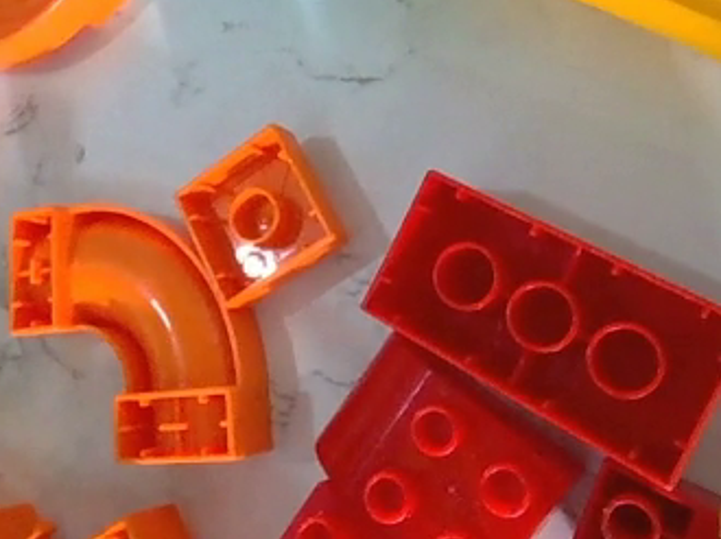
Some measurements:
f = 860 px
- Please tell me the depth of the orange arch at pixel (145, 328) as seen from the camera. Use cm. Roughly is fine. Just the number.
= 21
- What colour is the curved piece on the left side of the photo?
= The curved piece is orange.
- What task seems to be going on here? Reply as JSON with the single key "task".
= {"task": "picking up or sorting toy building blocks"}
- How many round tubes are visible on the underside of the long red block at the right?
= Three tubes
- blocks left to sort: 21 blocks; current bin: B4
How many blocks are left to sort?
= 21 blocks
